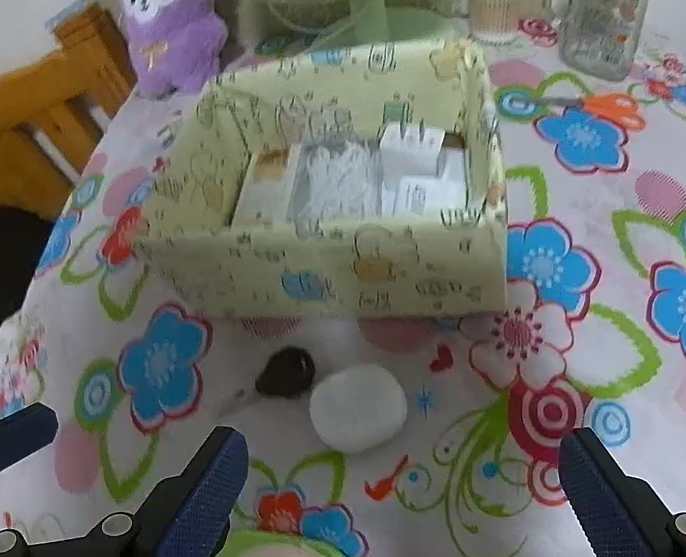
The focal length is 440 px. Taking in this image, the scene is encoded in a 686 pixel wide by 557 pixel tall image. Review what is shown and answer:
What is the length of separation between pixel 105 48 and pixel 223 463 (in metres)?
0.60

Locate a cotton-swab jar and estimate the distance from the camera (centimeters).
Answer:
(496, 6), 37.3 centimeters

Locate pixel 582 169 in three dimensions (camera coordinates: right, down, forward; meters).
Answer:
(0.182, -0.089, 0.301)

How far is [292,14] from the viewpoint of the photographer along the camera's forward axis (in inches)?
19.26

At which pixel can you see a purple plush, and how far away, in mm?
(169,17), 400 mm

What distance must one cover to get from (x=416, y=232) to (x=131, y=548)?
0.16m

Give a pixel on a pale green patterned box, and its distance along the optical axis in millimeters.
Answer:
[334,268], 218 millimeters

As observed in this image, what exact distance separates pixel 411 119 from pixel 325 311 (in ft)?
0.50

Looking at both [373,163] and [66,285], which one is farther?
[66,285]

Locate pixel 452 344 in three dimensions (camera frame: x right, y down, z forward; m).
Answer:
(0.065, 0.039, 0.255)

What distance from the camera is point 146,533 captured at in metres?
0.07

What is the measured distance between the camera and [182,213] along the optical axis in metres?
0.26

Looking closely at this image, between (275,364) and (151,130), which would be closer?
(275,364)

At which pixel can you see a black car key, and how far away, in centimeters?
[284,372], 26.5 centimeters

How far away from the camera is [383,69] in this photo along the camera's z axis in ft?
0.90

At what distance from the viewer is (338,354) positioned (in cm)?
26.9

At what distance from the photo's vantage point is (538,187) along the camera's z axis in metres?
0.30

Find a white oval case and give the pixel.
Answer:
(359, 408)

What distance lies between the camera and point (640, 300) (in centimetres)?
23.8

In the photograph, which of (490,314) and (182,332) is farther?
(182,332)

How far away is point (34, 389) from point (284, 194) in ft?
0.92

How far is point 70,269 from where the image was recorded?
1.228ft
